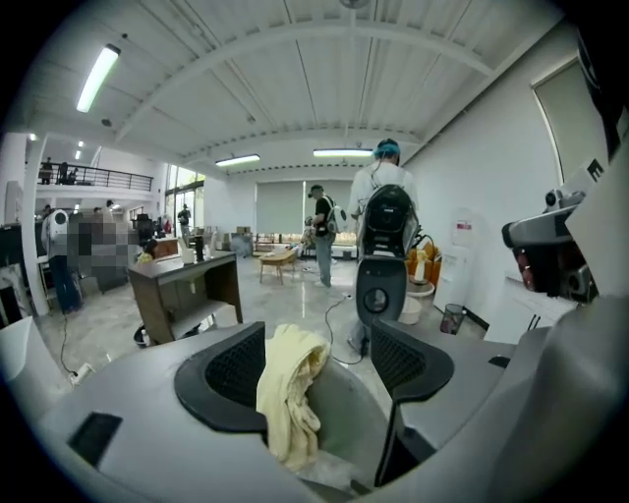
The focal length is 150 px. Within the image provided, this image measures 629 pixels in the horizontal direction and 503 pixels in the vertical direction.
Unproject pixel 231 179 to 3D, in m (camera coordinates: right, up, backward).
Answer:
(-2.691, 2.234, -3.975)

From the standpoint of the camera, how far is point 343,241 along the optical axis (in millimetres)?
4595

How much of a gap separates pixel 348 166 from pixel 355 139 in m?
1.653

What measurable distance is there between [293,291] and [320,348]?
2.131m

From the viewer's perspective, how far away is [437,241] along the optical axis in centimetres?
213.0

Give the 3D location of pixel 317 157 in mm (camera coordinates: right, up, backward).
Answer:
(-7, 2418, -3474)

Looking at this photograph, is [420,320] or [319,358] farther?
[420,320]

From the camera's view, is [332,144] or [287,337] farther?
[332,144]

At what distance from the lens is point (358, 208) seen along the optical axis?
0.942 metres

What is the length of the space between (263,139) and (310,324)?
127.34 inches

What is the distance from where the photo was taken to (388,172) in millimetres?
819

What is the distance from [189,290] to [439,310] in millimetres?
2820

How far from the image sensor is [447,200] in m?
1.832

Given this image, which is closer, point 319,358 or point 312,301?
point 319,358

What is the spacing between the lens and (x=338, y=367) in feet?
0.627

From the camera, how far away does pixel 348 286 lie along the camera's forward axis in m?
2.450

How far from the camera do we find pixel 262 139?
240.2 centimetres
